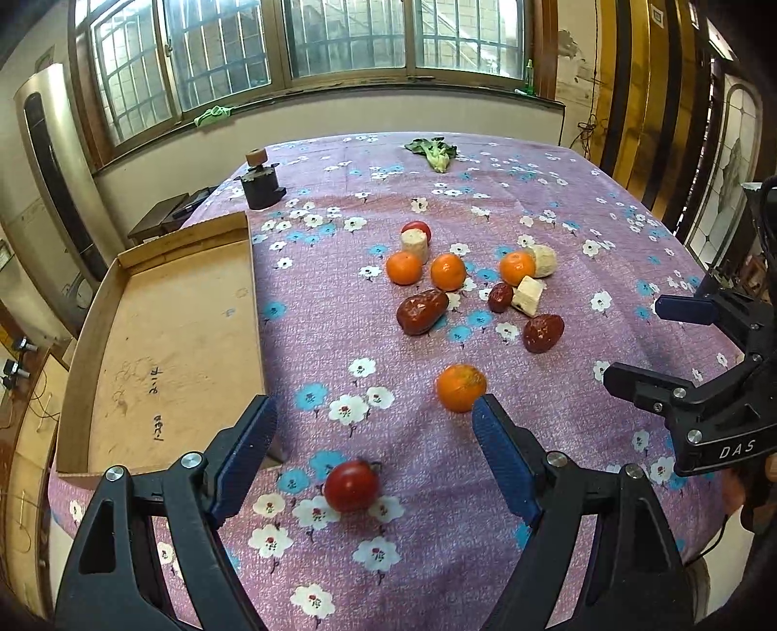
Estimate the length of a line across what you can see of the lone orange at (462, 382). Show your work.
Actual size ≈ 3.3 cm
Edge pixels: (443, 406), (475, 367)
Apparent size = sqrt((475 - 443)^2 + (406 - 367)^2) = 50 px
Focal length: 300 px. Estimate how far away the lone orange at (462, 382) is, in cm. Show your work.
Depth = focal length * actual size / apparent size = 300 * 3.3 / 50 = 19.8 cm
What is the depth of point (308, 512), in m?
0.150
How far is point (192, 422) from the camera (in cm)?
18.8
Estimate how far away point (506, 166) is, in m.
0.510
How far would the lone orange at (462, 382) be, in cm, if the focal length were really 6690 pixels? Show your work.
Depth = focal length * actual size / apparent size = 6690 * 3.3 / 50 = 441.5 cm
